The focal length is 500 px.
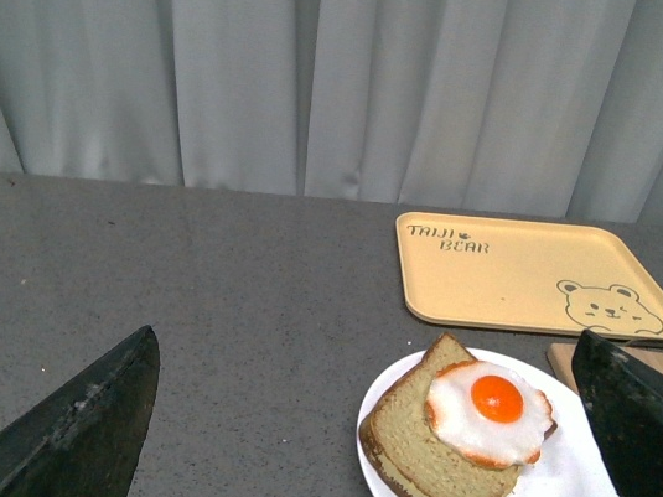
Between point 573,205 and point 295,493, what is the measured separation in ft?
2.055

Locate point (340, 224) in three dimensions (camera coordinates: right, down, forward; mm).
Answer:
(12, -33, 706)

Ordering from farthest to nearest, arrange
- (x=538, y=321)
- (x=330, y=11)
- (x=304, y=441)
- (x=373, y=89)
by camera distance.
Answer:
(x=373, y=89)
(x=330, y=11)
(x=538, y=321)
(x=304, y=441)

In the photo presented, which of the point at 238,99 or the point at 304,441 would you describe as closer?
the point at 304,441

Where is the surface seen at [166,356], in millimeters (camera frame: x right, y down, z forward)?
(-156, 102, 463)

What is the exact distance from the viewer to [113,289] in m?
0.544

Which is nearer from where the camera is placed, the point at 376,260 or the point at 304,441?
the point at 304,441

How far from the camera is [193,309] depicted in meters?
0.524

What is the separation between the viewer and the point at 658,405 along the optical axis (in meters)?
0.077

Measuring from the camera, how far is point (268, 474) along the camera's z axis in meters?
0.367

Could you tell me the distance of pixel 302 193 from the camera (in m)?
0.768

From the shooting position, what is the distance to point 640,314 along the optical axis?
0.574m

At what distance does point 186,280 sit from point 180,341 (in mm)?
104

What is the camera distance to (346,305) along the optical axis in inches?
21.64

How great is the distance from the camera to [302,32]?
641 mm

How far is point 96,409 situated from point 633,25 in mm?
767

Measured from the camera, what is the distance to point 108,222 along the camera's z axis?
2.190ft

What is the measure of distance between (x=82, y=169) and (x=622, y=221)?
840 millimetres

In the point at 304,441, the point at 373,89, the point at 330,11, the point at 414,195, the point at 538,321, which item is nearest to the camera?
the point at 304,441

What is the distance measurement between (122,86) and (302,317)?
419 millimetres

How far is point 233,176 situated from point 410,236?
280 millimetres

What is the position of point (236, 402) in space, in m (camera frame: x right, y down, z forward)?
(-0.082, 0.133, 0.423)
